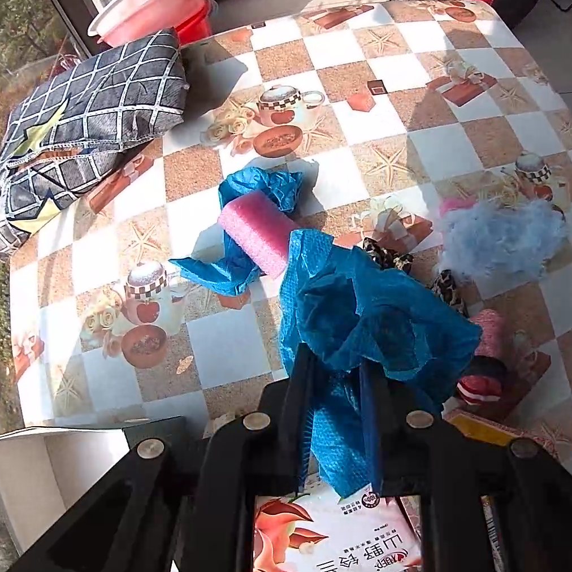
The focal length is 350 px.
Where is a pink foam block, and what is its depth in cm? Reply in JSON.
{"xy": [256, 232], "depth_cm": 26.0}
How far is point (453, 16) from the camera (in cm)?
39.5
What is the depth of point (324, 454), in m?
0.107
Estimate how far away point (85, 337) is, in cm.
28.3
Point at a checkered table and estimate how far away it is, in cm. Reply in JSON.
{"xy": [450, 142], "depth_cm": 33.9}
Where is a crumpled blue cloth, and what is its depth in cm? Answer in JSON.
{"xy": [366, 316], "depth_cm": 11.0}
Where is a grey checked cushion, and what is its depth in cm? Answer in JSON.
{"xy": [83, 130], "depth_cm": 26.1}
